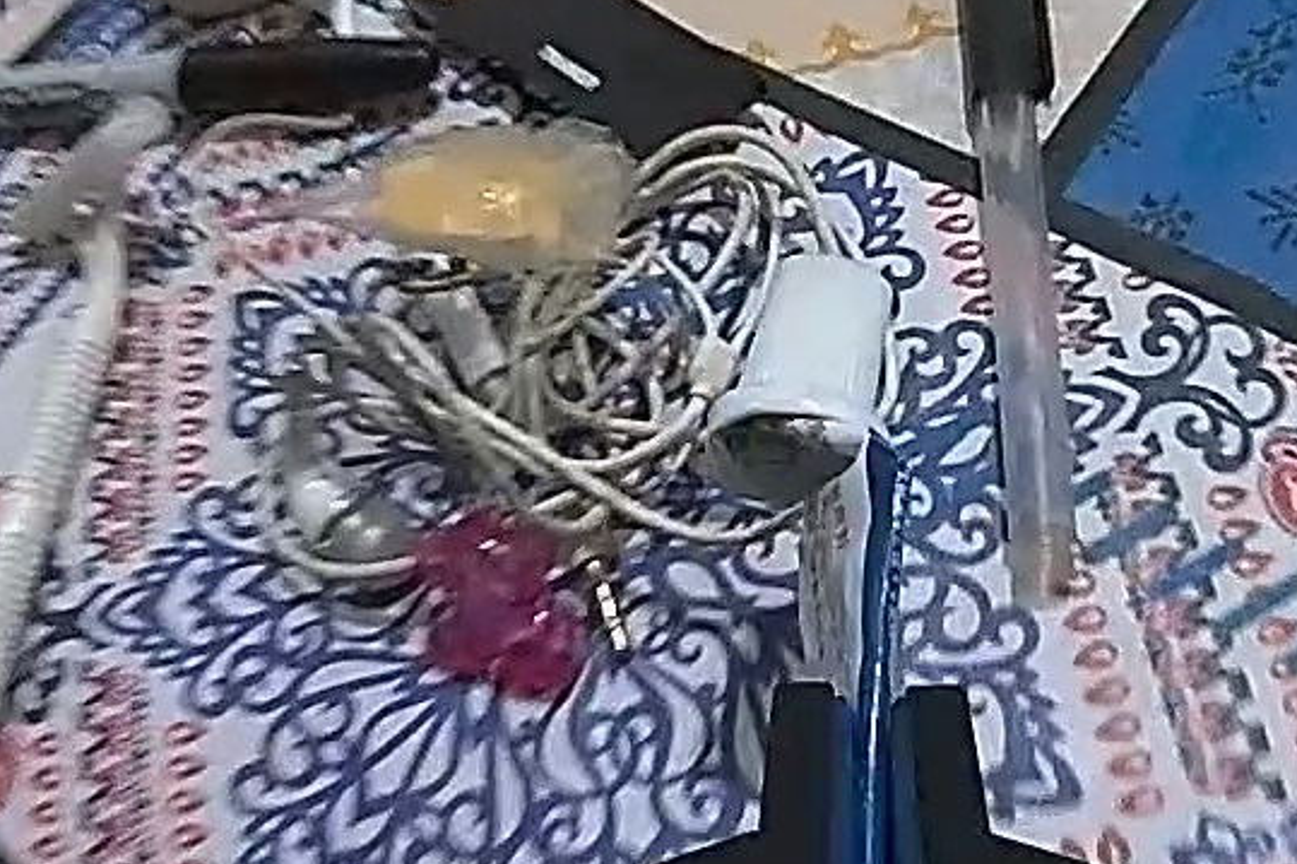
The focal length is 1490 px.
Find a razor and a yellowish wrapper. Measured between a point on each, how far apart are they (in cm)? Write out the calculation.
Razor: at (39, 463), depth ≈ 19.9 cm
Yellowish wrapper: at (482, 200), depth ≈ 18.1 cm
Gap across the image ≈ 8.2 cm
Depth gap = 19.9 - 18.1 = 1.8 cm
Straight-line distance = √(gap across the image² + depth gap²) = √(8.2² + 1.8²) = 8.4 cm
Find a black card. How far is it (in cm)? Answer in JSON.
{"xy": [569, 32], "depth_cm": 23.8}
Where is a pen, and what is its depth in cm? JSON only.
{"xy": [1016, 246], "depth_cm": 21.4}
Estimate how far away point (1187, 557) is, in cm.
18.6
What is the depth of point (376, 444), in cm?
20.3
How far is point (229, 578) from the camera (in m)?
0.194
